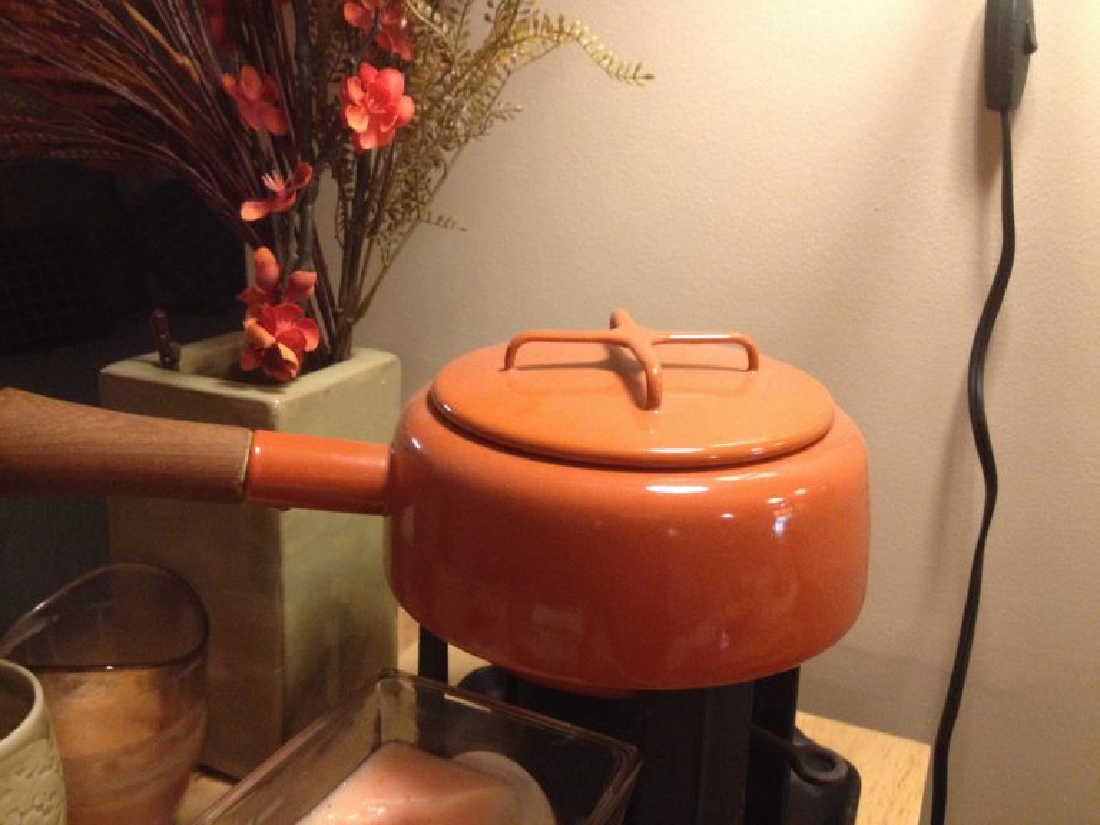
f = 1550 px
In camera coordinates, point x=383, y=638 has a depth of 30.7 inches.
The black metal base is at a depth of 24.2 inches.
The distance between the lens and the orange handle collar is 24.2 inches.
